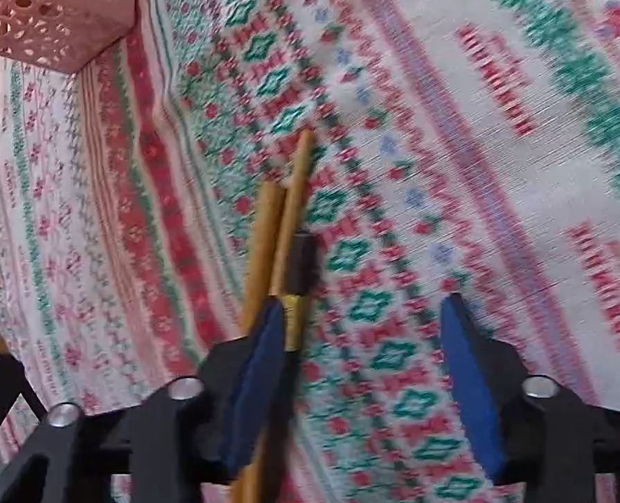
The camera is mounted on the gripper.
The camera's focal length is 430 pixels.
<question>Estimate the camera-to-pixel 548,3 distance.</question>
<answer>3.8 in</answer>
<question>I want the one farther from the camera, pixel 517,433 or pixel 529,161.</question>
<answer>pixel 529,161</answer>
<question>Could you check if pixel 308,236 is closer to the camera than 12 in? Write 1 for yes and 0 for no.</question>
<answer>1</answer>
